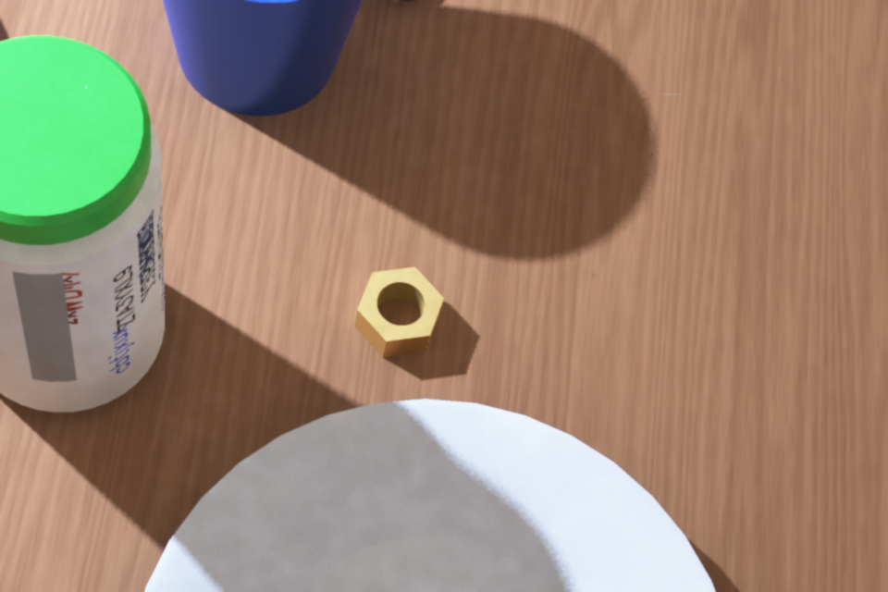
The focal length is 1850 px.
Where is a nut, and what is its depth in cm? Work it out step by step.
Pixel: (407, 291)
Opposite edges: (382, 355), (414, 267)
Size in the image = sqrt((414 - 382)**2 + (355 - 267)**2) = 94 px
Physical size ~ 3.2 cm
Depth = focal length * physical size / size in the image = 1850 * 3.2 / 94 = 63.0 cm
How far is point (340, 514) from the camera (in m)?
0.59
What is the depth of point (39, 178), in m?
0.49
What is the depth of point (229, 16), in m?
0.59
